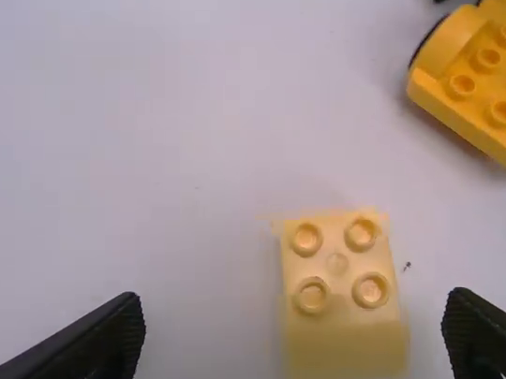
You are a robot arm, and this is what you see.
- distance camera to the pale yellow four-stud block located at (337, 287) (cm): 10
- the pale yellow four-stud block located at (337, 287) left/right of gripper: right
